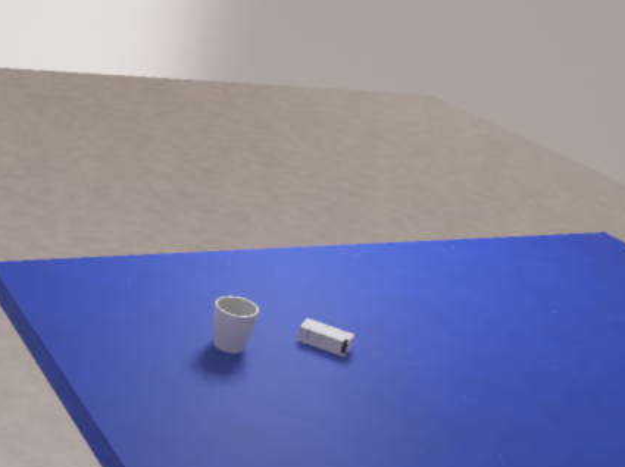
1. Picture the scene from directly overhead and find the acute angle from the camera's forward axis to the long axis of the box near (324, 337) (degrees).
77
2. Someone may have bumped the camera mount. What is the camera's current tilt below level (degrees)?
20
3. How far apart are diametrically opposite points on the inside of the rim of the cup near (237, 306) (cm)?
4
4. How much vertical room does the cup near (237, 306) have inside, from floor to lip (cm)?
4
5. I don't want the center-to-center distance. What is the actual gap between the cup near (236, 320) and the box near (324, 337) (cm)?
6
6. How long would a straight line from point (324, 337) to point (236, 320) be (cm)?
12
